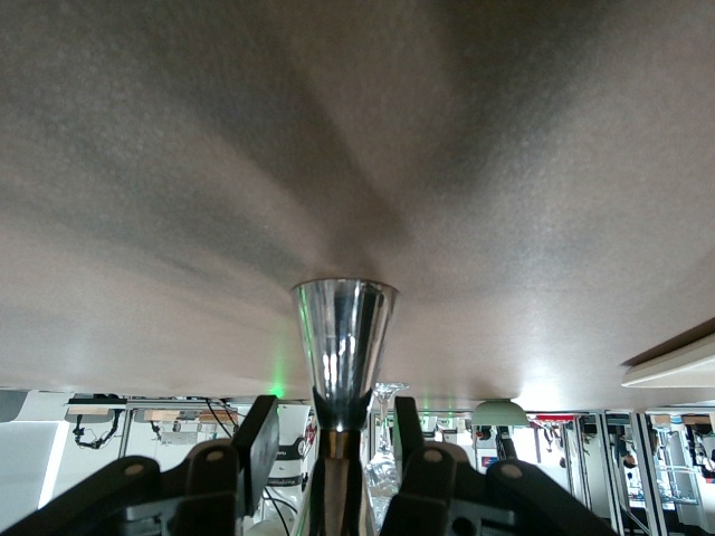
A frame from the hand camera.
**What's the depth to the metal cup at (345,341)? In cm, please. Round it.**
14 cm

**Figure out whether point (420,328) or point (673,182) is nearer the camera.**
point (673,182)

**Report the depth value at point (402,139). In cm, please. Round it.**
7 cm

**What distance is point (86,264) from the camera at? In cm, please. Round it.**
13 cm

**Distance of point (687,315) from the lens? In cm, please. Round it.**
18 cm

